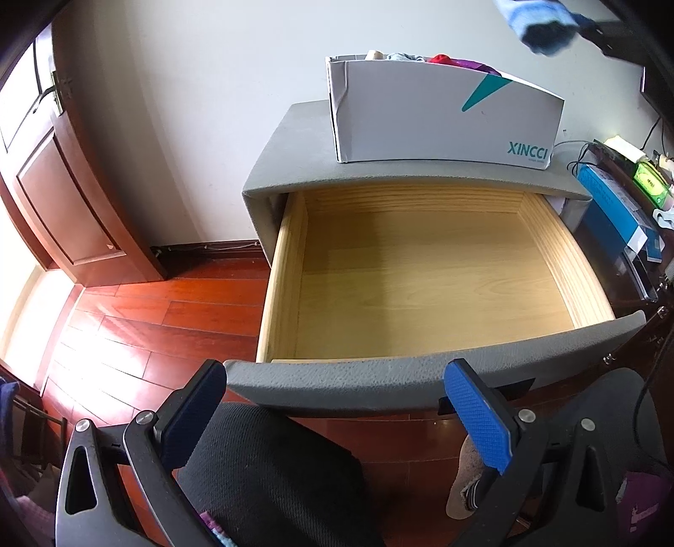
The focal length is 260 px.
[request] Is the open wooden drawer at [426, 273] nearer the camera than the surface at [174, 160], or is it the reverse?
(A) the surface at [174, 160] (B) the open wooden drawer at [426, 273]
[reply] (B)
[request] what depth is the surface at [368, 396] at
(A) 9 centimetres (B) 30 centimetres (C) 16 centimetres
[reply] (C)
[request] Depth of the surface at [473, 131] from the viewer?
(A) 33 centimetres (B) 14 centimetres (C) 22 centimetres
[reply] (C)
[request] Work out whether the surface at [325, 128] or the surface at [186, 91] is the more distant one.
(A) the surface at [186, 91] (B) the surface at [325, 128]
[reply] (A)
